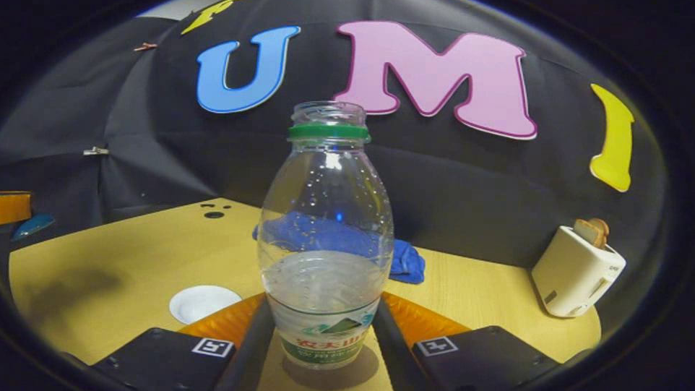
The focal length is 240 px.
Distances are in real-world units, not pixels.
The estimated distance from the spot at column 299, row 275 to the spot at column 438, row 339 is 6.7 centimeters.
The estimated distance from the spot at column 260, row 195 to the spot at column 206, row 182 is 24.9 centimeters.
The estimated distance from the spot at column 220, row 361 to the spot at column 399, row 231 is 47.7 centimeters.
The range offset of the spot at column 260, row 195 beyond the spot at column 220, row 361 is 56.8 centimeters.
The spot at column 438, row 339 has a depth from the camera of 7.6 centimeters.
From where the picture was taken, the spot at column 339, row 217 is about 9.1 centimeters away.
